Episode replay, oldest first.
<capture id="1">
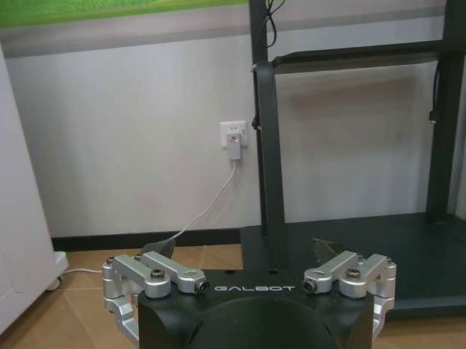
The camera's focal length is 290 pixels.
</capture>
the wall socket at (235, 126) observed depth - 953 millimeters
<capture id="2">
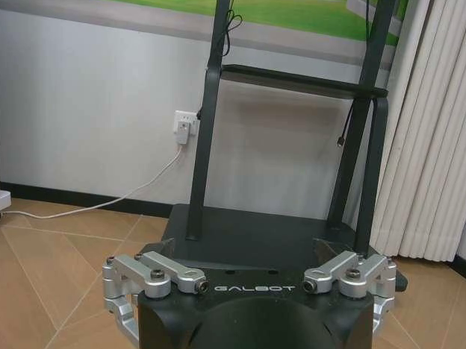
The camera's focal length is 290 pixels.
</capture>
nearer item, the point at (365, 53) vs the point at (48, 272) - The point at (48, 272)
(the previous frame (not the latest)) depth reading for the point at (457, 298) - 591 millimeters
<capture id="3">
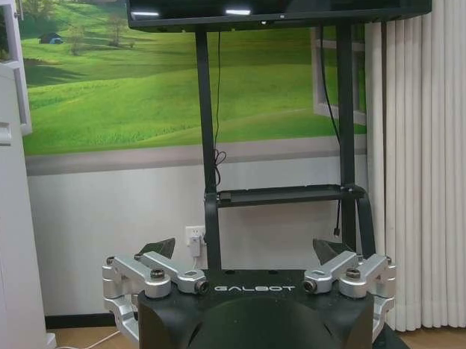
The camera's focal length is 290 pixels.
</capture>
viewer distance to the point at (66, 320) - 1275 millimeters
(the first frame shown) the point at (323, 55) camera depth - 608 millimeters
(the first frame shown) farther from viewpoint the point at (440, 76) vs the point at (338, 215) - The point at (338, 215)
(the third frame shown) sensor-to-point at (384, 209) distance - 1100 millimeters
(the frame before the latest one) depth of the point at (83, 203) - 1164 millimeters
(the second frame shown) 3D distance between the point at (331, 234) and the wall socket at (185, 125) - 664 millimeters
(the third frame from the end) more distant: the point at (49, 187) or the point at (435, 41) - The point at (49, 187)
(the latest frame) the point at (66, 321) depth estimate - 1275 millimeters
